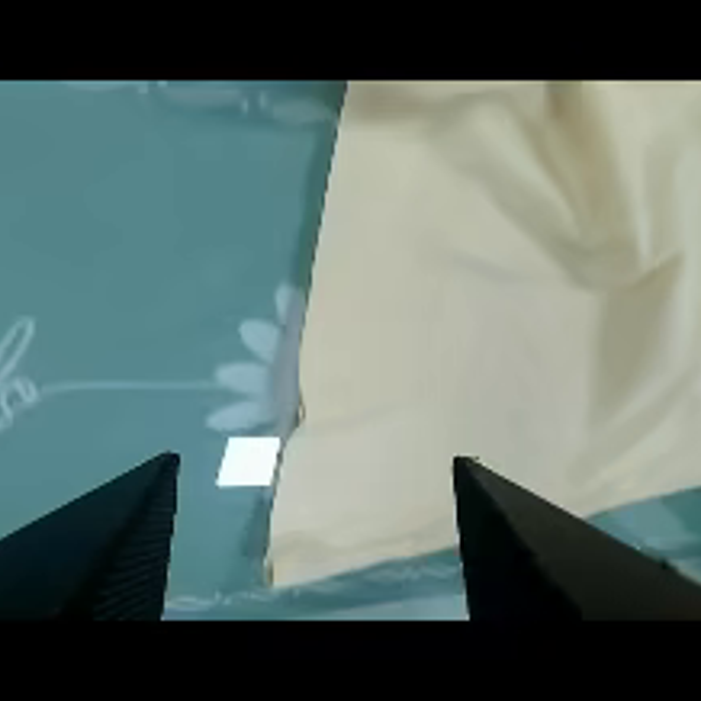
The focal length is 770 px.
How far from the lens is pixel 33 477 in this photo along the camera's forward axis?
27.6 centimetres

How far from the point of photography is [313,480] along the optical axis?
1.097 ft

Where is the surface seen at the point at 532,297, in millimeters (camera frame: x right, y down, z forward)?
(83, -24, 356)

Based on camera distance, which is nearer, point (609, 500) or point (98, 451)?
point (98, 451)

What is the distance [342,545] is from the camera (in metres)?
0.349

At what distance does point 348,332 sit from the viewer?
316 mm

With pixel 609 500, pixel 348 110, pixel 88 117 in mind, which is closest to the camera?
pixel 88 117

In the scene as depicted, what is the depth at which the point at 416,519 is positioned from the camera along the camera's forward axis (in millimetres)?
366

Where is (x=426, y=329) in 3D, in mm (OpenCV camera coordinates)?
(33, -9, 335)

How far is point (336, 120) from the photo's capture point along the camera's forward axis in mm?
279

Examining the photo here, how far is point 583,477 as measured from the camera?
1.356ft

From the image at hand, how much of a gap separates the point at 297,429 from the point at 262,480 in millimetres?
27

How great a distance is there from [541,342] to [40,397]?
22.5 centimetres

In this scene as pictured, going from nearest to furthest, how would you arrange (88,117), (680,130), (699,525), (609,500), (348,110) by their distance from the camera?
1. (88,117)
2. (348,110)
3. (680,130)
4. (609,500)
5. (699,525)

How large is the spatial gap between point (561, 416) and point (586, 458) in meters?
0.033

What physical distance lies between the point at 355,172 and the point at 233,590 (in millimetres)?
190

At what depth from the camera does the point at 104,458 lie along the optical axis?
0.941 ft

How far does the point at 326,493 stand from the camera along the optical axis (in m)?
0.339

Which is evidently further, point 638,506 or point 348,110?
point 638,506

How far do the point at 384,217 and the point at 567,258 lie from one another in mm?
101

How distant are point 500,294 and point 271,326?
0.109m

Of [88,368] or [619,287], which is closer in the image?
[88,368]

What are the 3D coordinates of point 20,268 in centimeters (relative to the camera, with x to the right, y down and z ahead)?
(-10.6, -2.6, 24.6)
